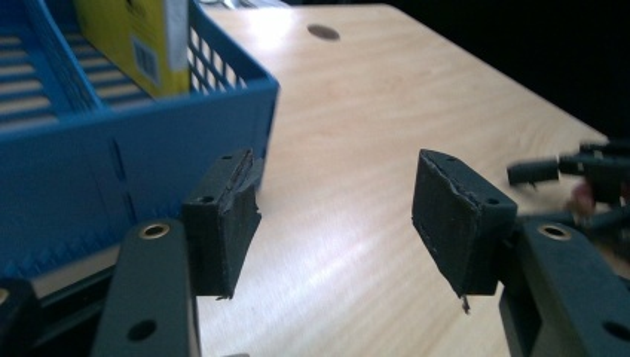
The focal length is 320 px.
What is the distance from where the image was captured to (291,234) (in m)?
0.216

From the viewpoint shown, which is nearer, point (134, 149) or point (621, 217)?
point (134, 149)

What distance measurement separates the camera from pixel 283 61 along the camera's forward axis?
37.5cm

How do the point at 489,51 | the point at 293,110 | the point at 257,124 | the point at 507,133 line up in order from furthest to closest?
the point at 489,51, the point at 507,133, the point at 293,110, the point at 257,124

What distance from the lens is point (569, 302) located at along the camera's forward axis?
2.04 inches

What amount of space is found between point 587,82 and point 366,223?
1166 mm

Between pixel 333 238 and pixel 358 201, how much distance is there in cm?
4.3

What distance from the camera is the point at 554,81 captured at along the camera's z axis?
107.4 centimetres

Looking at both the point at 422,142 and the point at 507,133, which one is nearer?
the point at 422,142

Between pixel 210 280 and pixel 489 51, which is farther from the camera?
pixel 489 51

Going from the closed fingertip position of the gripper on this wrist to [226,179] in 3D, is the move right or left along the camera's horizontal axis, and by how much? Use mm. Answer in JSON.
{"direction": "left", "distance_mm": 32}

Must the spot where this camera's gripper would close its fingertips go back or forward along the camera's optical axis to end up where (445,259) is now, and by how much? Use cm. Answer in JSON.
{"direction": "back", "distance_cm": 2.6}

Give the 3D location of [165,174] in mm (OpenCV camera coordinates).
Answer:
(-78, -2, 169)

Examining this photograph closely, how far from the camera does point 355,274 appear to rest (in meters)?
0.208

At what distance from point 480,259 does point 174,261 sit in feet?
0.224

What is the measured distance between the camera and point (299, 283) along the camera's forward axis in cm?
19.4

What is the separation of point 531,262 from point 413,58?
0.471 metres

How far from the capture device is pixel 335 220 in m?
0.233

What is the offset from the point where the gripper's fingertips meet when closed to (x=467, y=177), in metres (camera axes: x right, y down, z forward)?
(0.031, -0.008, -0.029)

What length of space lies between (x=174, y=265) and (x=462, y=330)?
0.199 m

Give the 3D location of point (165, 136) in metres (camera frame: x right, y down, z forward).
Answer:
(-0.071, -0.020, 0.152)

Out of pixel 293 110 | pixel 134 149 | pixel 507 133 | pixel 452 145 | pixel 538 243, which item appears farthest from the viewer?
pixel 507 133

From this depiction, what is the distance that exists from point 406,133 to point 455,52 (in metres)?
0.298

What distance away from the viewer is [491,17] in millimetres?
1205

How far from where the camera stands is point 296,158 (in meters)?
0.268

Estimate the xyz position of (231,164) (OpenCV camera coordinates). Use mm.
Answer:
(-24, -4, 92)

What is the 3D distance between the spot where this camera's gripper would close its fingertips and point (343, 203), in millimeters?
135
